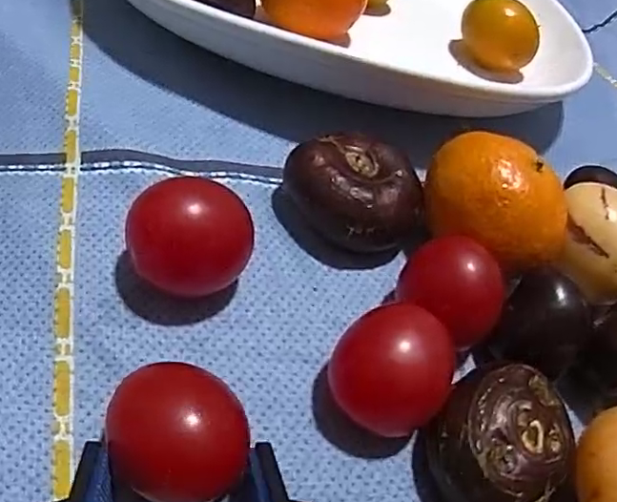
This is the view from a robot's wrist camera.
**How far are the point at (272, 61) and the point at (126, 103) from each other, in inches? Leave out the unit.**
2.1

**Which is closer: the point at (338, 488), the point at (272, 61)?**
point at (338, 488)

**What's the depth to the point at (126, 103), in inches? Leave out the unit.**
7.7

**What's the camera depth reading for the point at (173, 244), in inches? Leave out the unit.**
5.2

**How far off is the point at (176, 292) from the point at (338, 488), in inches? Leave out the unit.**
2.4

